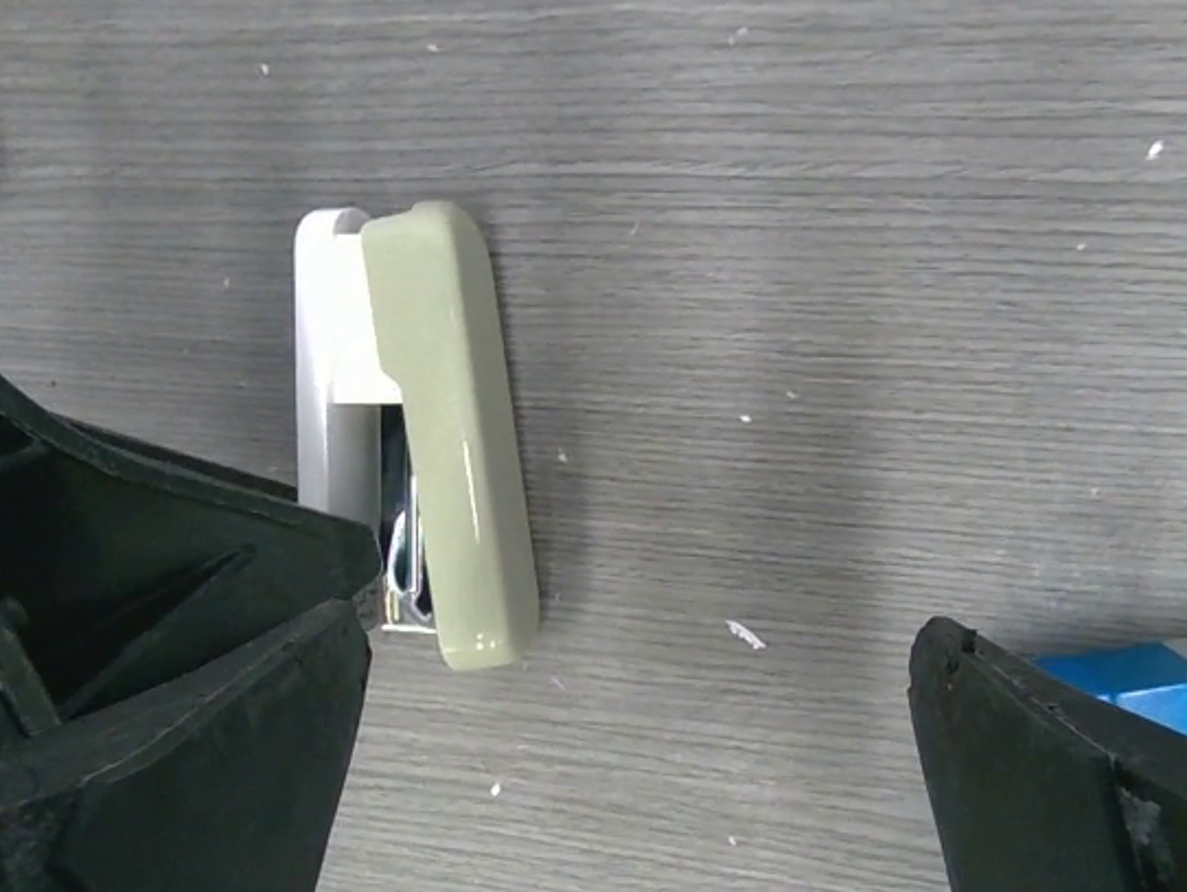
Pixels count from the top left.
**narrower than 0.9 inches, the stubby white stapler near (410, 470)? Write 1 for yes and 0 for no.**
0

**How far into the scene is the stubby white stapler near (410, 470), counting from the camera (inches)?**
Approximately 8.4 inches.

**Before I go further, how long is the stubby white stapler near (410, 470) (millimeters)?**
Looks like 93 millimeters.

